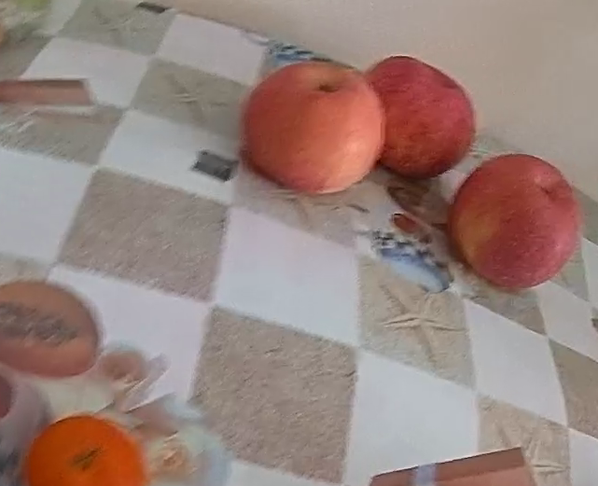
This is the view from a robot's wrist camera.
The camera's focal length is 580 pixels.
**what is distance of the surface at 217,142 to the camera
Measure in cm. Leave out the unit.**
31.0

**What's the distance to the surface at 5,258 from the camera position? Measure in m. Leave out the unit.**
0.211

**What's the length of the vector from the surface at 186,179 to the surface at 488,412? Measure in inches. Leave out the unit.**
7.1

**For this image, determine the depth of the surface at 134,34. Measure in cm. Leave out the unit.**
35.7

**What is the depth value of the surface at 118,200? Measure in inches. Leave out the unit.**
9.8

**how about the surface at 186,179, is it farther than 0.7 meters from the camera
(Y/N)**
N

